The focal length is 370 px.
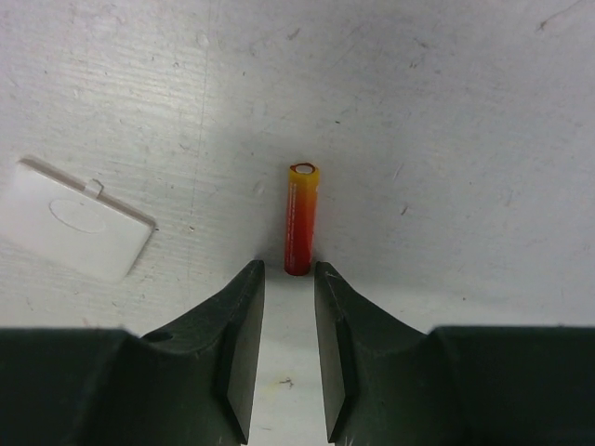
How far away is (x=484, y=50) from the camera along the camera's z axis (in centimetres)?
10.6

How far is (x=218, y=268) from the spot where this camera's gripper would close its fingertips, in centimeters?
2.8

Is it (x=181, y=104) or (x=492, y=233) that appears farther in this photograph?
(x=492, y=233)

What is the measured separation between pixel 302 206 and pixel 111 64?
2.87 inches

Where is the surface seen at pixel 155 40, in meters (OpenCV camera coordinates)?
(-0.040, -0.051, 0.102)

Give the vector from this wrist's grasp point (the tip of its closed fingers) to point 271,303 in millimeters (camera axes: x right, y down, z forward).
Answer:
(-8, 17, 13)

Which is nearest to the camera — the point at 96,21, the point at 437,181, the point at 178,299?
the point at 96,21

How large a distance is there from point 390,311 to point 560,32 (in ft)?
0.389

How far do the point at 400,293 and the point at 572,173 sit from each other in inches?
3.08

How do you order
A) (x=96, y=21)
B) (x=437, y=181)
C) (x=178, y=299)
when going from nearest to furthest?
(x=96, y=21) → (x=437, y=181) → (x=178, y=299)

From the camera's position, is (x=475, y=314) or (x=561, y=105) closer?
(x=561, y=105)

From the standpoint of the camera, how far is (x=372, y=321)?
83 mm

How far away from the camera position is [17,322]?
6.52 inches

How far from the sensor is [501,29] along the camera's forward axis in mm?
103

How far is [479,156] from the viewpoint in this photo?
0.124m

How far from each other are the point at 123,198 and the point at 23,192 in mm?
33

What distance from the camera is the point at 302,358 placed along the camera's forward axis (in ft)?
0.604

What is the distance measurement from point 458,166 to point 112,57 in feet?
0.377

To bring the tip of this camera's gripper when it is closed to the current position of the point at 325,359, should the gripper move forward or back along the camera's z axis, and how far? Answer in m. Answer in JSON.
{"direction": "back", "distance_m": 0.047}

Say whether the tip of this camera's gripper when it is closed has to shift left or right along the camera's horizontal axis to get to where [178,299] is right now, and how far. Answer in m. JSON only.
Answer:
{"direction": "left", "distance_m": 0.048}

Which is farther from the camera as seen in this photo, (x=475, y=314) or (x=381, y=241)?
(x=475, y=314)

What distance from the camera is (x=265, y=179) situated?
12.8 centimetres

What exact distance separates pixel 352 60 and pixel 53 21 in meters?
0.084

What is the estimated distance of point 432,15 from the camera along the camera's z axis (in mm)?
100

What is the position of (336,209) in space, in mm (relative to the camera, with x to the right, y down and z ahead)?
(15, -4, 135)

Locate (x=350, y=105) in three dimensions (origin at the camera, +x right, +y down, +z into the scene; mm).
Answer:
(17, -36, 114)

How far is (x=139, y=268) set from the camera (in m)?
0.149
